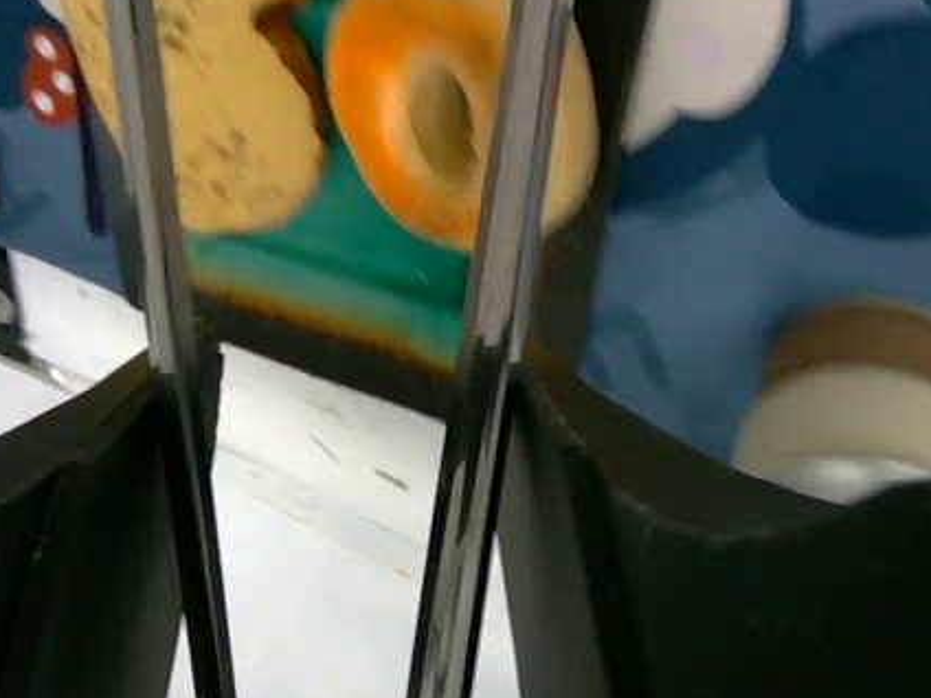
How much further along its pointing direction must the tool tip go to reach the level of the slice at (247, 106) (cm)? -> 14.0 cm
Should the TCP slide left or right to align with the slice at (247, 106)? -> Left
